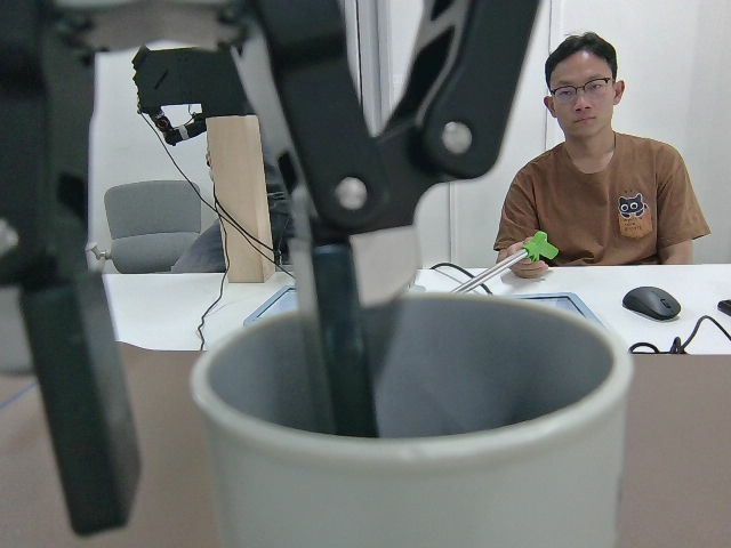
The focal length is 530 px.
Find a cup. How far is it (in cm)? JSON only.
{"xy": [498, 450], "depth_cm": 7.2}
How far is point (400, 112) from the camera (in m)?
0.104
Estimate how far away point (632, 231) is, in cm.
142.4
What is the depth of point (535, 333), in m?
0.126
